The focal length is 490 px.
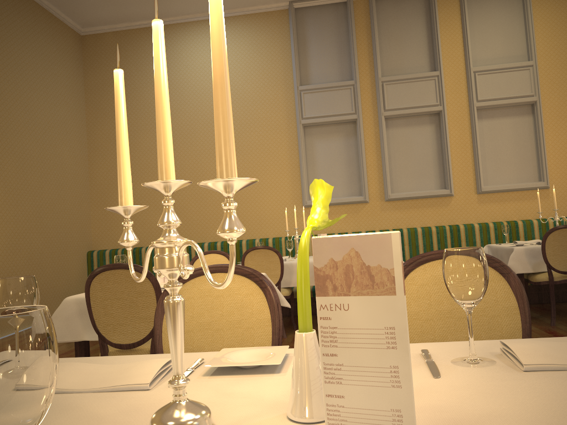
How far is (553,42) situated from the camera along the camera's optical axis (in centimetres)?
683

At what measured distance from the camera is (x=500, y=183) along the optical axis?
22.7ft

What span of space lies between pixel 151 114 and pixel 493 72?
197 inches

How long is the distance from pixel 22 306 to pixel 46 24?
24.7ft

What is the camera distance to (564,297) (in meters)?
5.91

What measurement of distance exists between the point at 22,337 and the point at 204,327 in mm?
1242

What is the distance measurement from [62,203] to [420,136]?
16.9ft

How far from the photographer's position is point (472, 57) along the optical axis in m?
7.02

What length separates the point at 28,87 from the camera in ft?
20.7

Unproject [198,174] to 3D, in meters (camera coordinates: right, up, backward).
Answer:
(-1.28, 0.58, -7.40)

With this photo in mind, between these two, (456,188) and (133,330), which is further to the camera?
(456,188)

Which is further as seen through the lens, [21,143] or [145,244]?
[145,244]

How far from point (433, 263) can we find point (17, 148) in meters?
5.85

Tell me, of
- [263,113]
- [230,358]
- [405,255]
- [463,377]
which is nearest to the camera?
[463,377]

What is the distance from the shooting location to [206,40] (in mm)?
7465

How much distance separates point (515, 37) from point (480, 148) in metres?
1.64

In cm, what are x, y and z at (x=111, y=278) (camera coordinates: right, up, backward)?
(-93, -36, -266)

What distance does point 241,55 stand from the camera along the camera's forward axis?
24.2 feet

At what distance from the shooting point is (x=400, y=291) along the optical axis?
1.95ft

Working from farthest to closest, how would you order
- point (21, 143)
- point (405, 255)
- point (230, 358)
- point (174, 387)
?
point (405, 255), point (21, 143), point (230, 358), point (174, 387)

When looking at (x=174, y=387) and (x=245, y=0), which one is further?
(x=245, y=0)

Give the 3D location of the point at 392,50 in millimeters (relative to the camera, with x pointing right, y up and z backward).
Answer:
(1597, 2366, -7172)

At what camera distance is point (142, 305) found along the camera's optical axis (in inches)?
105
